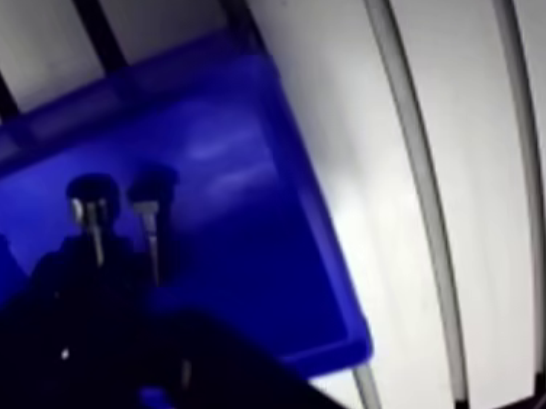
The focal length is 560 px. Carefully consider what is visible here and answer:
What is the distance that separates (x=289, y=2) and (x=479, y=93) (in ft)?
0.274

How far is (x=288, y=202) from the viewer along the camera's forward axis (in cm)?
22.5

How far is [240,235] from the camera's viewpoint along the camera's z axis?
0.229 metres

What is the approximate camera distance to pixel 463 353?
10.76 inches

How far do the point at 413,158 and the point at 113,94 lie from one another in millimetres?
130

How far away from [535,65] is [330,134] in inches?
3.58

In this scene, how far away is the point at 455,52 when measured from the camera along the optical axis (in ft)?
0.661

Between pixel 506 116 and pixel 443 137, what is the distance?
29 millimetres

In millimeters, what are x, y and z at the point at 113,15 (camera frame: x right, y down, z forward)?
(-57, -70, 190)

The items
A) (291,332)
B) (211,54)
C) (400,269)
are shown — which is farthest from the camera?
(400,269)

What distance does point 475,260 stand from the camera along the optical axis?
0.245 metres

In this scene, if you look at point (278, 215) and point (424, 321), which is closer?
point (278, 215)

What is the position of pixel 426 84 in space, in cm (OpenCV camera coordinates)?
(6.0, -4.6, 20.7)

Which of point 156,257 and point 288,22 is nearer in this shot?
point 288,22

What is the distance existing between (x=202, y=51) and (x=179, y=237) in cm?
9.4

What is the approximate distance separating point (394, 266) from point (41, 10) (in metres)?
0.181

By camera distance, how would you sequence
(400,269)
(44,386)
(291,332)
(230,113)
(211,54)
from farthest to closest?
1. (400,269)
2. (230,113)
3. (291,332)
4. (211,54)
5. (44,386)

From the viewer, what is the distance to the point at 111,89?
0.167 metres

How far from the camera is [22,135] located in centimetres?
15.6

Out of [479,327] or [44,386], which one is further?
[479,327]

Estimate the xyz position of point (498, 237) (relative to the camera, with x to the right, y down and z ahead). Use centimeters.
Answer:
(10.4, 1.5, 23.9)

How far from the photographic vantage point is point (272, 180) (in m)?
0.221

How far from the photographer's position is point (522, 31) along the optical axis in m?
0.198
